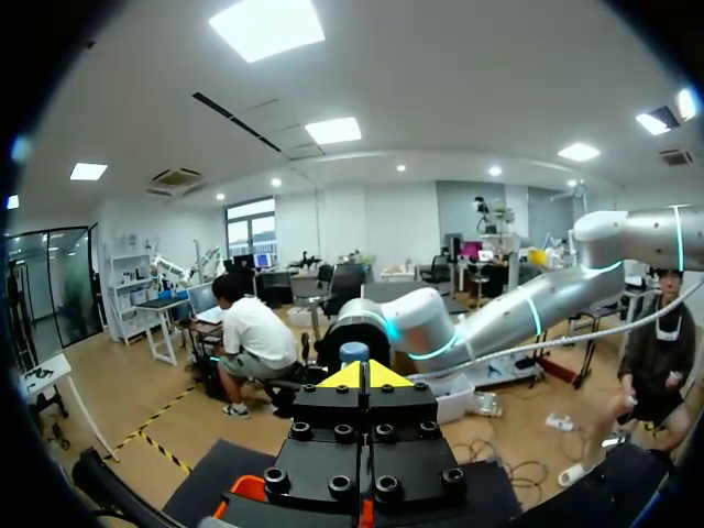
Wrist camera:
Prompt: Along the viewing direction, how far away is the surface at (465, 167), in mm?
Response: 3644

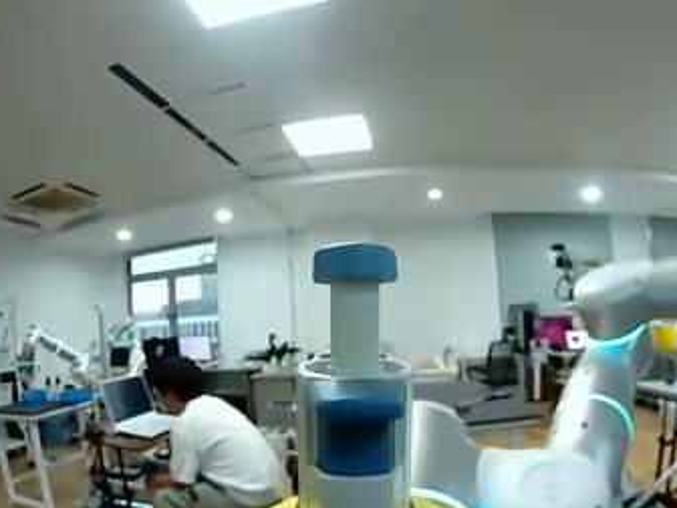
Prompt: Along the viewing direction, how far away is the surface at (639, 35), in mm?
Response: 1685

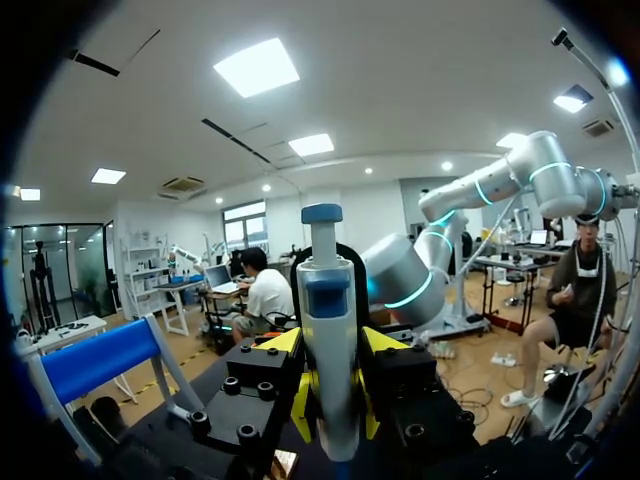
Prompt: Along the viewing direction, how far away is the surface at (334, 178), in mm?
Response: 4686

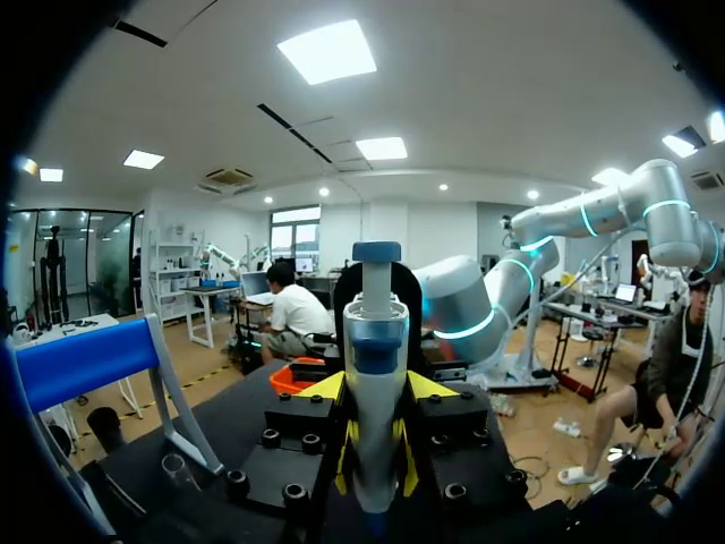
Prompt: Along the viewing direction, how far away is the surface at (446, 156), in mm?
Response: 3042

